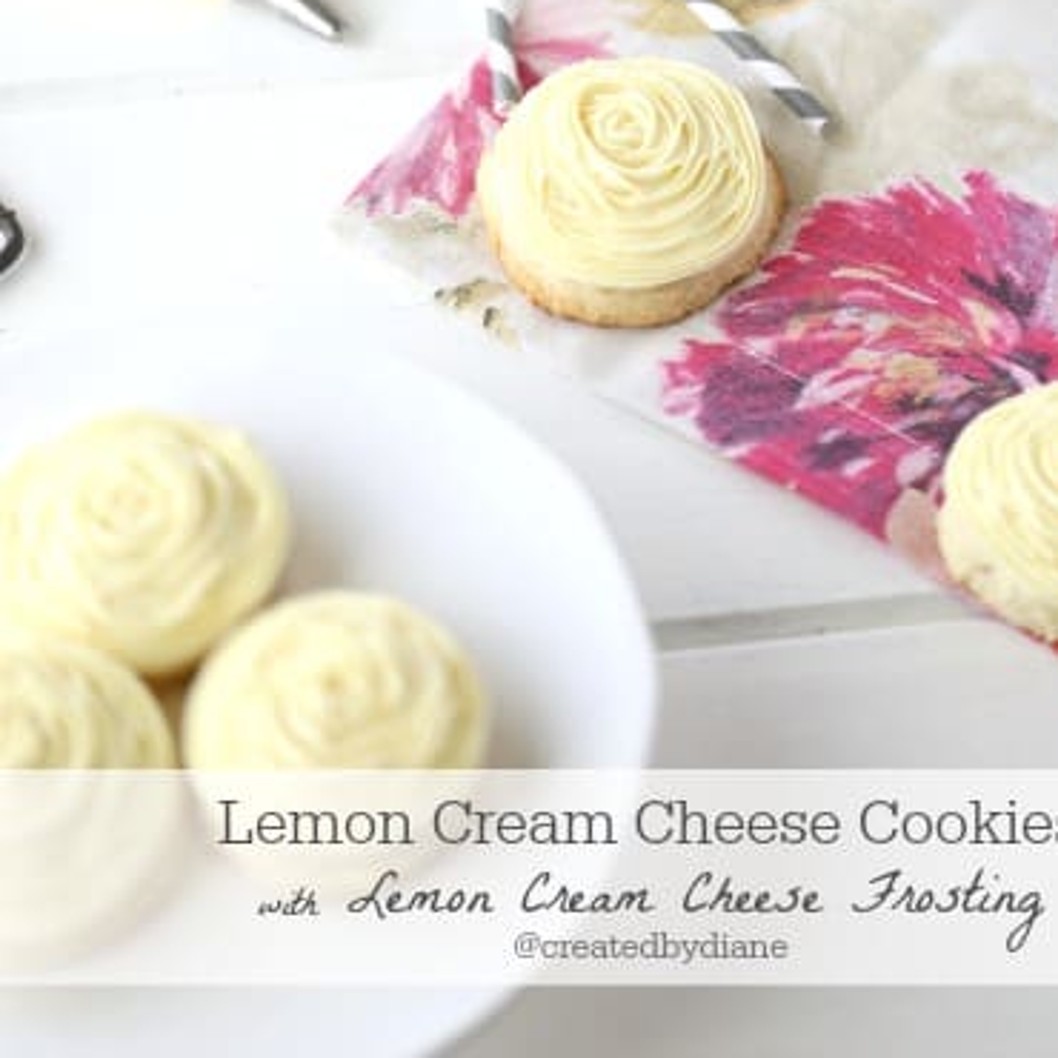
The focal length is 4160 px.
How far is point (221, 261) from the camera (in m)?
0.982
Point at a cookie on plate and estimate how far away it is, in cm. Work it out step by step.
Location: (335, 690)
Edge pixels: (187, 699), (481, 687)
Span in the image = √((481 − 187)² + (699 − 687)²) = 294 px
Real span ≈ 5.9 cm
Distance = focal length × real span ÷ span in the image = 4160 × 5.9 ÷ 294 = 83.5 cm
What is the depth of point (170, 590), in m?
0.851
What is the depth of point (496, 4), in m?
1.018
